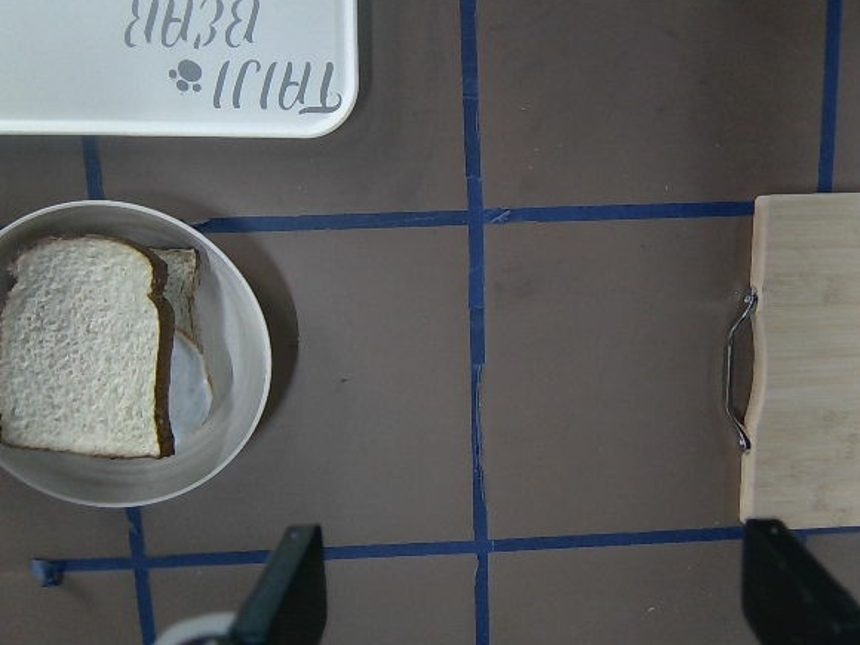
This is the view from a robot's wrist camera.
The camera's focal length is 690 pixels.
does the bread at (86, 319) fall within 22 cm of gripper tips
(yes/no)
no
